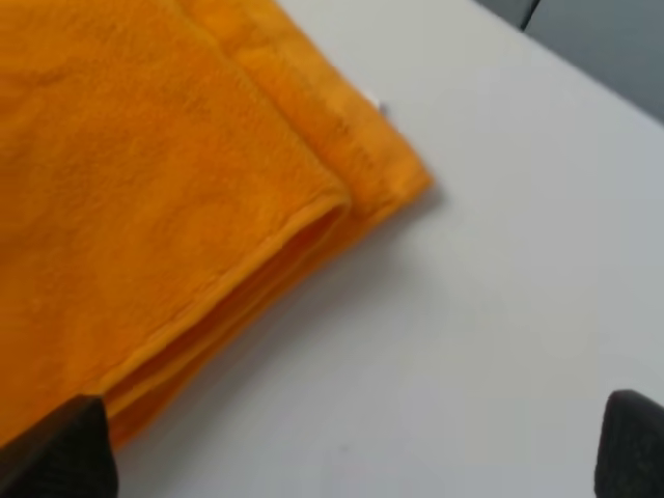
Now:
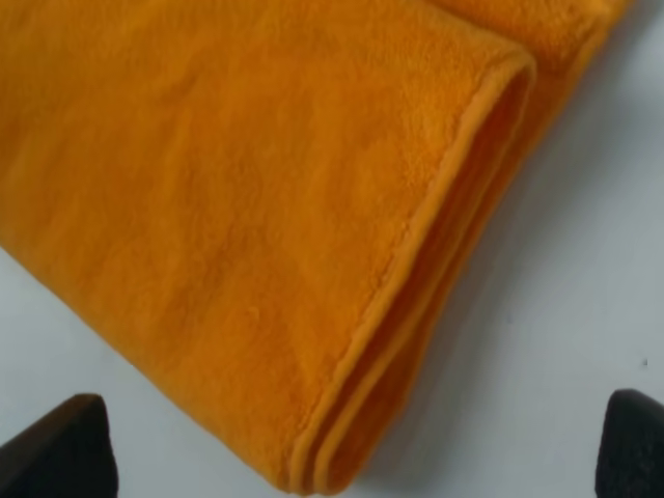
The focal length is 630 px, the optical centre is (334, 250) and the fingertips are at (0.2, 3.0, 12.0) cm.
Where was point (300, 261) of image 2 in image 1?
[100, 275]
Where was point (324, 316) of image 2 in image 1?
[110, 328]
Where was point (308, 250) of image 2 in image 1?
[116, 267]
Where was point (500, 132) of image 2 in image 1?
[310, 240]
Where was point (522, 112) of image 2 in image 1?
[327, 234]
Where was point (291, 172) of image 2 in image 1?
[122, 197]
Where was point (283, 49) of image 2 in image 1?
[160, 96]
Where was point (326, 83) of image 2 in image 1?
[187, 142]
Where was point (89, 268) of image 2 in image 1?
out of view
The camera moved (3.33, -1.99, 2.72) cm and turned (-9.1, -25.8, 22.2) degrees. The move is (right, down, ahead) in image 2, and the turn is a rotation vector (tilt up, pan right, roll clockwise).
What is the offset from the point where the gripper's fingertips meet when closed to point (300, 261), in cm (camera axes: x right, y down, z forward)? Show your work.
Match in image 1: (100, 275)
Lens distortion: small
Corrected for the turn = (100, 275) rotated by (9.1, 25.8, -22.2) degrees = (394, 205)
Parallax in x = 394 - 300 = 94 px
Pixels from centre = 394 - 334 = 60 px
Depth = (focal length · move right - pixels from centre · move ahead) / parallax = (630 · 3.33 - 60 · 2.72) / 94 = (2097.9 - 163.2) / 94 = 1934.7 / 94 = 20.6 cm
Right of the camera = (x - centre x) · depth / focal length = (300 - 334) · 20.6 / 630 = -1.1 cm
Down from the camera = (y - centre y) · depth / focal length = (261 - 250) · 20.6 / 630 = 0.4 cm
Offset = (right, down, depth) - fingertips = (-1.1, 0.4, 20.6) - (0.2, 3.0, 12.0) = (-1.3, -2.6, 8.6) cm
Is that point where the fingertips would close? no
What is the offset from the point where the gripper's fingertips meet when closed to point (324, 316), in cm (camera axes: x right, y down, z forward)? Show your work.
Match in image 1: (110, 328)
Lens distortion: small
Corrected for the turn = (110, 328) rotated by (9.1, 25.8, -22.2) degrees = (422, 248)
Parallax in x = 422 - 324 = 98 px
Pixels from centre = 422 - 334 = 88 px
Depth = (focal length · move right - pixels from centre · move ahead) / parallax = (630 · 3.33 - 88 · 2.72) / 98 = (2097.9 - 239.36) / 98 = 1858.54 / 98 = 19.0 cm
Right of the camera = (x - centre x) · depth / focal length = (324 - 334) · 19.0 / 630 = -0.3 cm
Down from the camera = (y - centre y) · depth / focal length = (316 - 250) · 19.0 / 630 = 2.0 cm
Offset = (right, down, depth) - fingertips = (-0.3, 2.0, 19.0) - (0.2, 3.0, 12.0) = (-0.5, -1.0, 7.0) cm
Is that point where the fingertips would close? no
